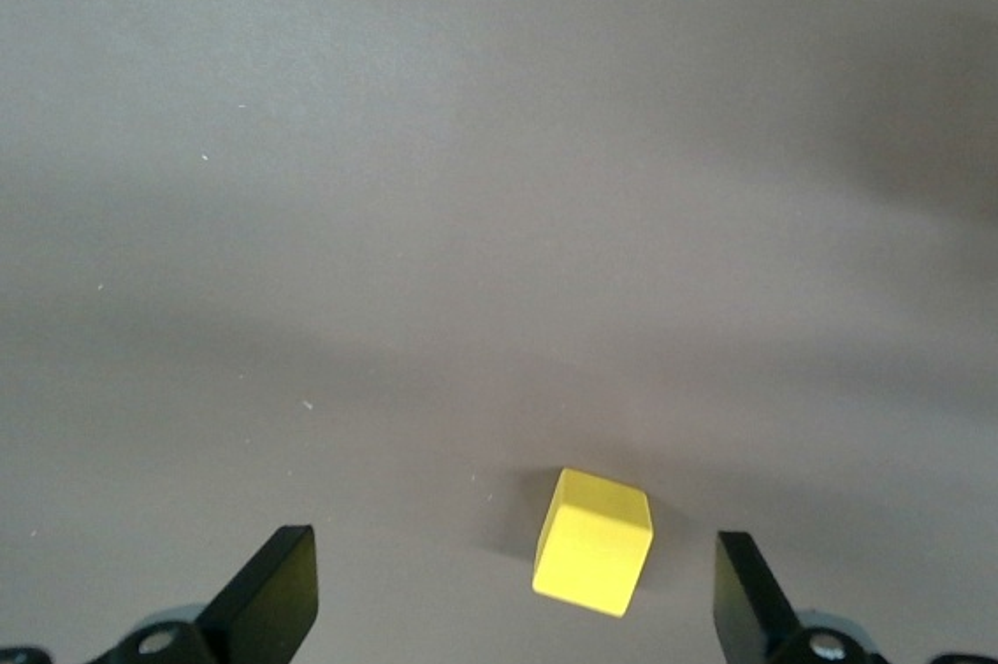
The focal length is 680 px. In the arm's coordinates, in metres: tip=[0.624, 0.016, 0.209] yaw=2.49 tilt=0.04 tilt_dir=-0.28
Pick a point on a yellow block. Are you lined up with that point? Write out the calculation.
Yellow block: pixel (594, 538)
Spot straight below the gripper: (557, 359)
Error right in the picture ~ 0.019 m
Error up in the picture ~ -0.080 m
Picture right, in the arm's axes = (cos(yaw), sin(yaw)) = (cos(2.49), sin(2.49)) = (-0.795, 0.606)
Picture up, in the arm's axes = (-sin(yaw), cos(yaw)) = (-0.606, -0.795)
Move = error right * picture right + error up * picture up = 0.019 * (-0.795, 0.606) + (-0.080) * (-0.606, -0.795) = (0.033, 0.075) m
Goal = tip + move = (0.624, 0.016) + (0.033, 0.075) = (0.657, 0.091) m
Distance to move = sqrt(0.033**2 + 0.075**2) = 0.082 m
Lined up (within 0.02 m)? 0.082 >= 0.02, so no
